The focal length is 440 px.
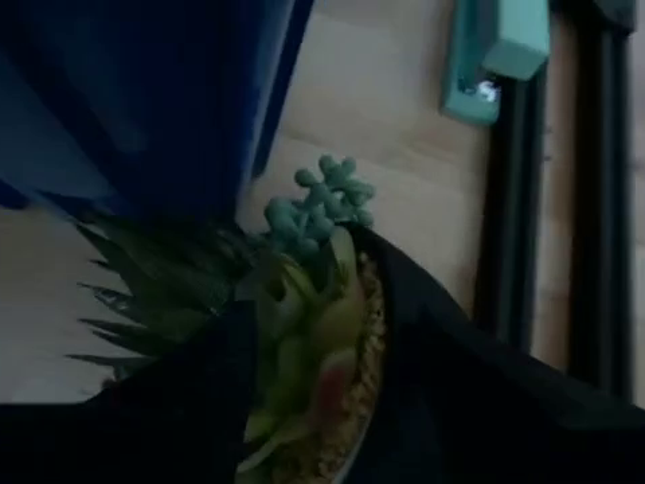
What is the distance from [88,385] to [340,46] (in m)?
0.21

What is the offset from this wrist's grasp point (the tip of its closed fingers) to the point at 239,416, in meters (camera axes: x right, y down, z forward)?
(-0.020, 0.016, -0.022)

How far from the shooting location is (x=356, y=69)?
0.24 meters

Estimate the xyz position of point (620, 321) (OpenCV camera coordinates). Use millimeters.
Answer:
(148, 40, 226)

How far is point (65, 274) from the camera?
0.18m

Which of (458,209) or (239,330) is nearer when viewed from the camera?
(239,330)

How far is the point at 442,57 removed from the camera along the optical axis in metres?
0.26

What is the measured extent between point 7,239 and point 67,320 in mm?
43

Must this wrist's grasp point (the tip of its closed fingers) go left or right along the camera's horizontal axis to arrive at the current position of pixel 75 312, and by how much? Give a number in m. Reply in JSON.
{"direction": "left", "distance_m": 0.105}

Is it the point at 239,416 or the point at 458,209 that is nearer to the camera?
the point at 239,416

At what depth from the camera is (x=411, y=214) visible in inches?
8.91

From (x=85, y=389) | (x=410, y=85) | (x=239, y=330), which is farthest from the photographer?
(x=410, y=85)

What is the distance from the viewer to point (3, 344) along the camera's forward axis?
163mm

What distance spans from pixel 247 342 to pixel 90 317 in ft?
0.39

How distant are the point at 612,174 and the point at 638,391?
11.6cm

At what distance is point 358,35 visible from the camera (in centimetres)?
24.7

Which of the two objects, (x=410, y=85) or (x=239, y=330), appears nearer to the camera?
(x=239, y=330)

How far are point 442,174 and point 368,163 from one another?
0.137 feet

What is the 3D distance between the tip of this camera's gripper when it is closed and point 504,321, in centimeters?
13.0

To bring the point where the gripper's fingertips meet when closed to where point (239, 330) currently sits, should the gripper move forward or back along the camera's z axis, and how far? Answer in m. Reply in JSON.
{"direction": "back", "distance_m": 0.024}

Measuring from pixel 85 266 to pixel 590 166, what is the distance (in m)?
0.27

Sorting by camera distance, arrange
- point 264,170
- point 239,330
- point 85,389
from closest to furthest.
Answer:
point 239,330 → point 85,389 → point 264,170

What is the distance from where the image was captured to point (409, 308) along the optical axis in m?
0.11

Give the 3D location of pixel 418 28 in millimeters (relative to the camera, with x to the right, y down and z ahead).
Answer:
(56, -125, 261)

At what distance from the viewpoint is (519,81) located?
9.96 inches

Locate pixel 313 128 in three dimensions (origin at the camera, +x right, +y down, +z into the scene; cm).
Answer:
(-0.5, -5.8, 22.4)

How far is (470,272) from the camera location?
0.23m
